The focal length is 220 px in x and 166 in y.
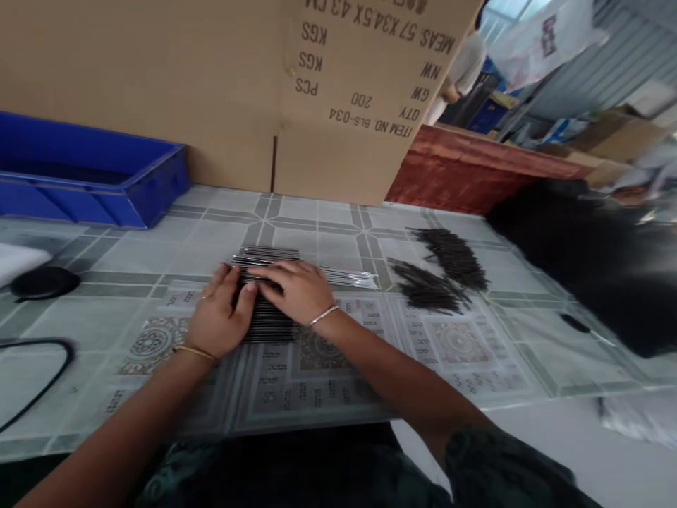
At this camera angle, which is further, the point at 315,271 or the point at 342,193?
the point at 342,193

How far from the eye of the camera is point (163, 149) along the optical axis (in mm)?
478

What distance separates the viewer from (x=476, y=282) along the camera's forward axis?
555 mm

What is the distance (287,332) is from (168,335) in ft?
0.536

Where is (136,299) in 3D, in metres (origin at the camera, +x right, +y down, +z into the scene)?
(-0.310, 0.093, 0.341)

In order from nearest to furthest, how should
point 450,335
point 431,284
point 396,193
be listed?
point 450,335 → point 431,284 → point 396,193

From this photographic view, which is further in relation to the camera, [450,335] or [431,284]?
[431,284]

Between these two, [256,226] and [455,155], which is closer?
[256,226]

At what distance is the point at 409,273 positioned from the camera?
530 millimetres

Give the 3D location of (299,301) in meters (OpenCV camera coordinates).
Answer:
(-0.050, 0.082, 0.288)

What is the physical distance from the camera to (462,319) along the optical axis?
46.4 centimetres

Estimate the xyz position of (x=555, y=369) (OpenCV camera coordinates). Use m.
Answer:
(0.425, 0.300, 0.429)

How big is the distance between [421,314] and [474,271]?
0.237 meters

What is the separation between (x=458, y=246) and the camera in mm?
635

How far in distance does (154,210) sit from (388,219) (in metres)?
0.591

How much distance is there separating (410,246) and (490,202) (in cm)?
46.7

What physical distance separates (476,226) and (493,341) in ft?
1.886

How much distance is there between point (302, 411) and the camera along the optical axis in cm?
28.0

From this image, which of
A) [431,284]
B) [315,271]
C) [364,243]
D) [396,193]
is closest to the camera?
[315,271]

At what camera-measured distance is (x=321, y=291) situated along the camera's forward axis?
307 mm

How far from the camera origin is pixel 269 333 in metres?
0.347

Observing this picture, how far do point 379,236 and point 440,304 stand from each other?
278 millimetres

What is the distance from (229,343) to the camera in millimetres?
256
